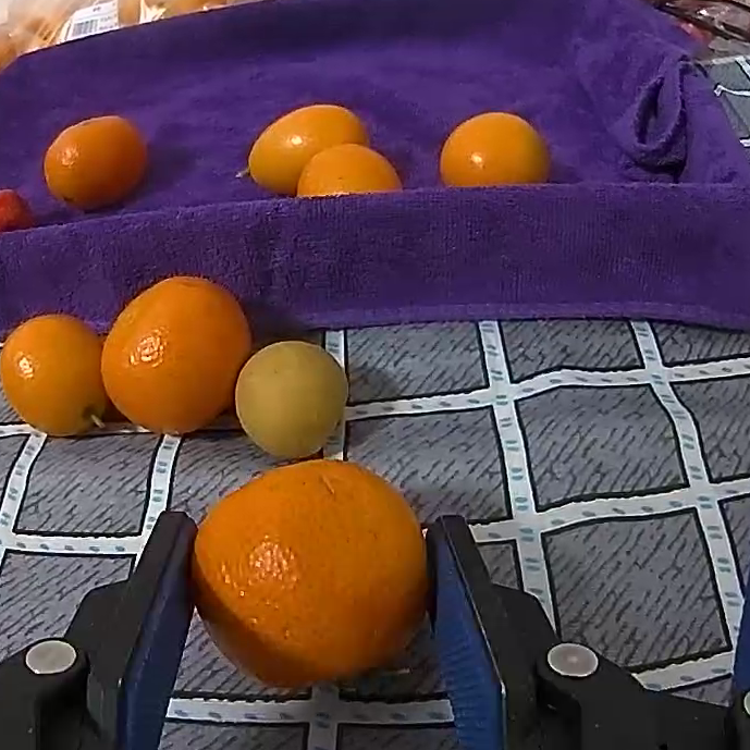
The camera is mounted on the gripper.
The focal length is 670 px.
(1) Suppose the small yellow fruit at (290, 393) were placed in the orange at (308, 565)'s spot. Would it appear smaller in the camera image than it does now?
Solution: no
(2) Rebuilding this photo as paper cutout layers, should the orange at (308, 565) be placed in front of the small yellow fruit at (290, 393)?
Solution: yes
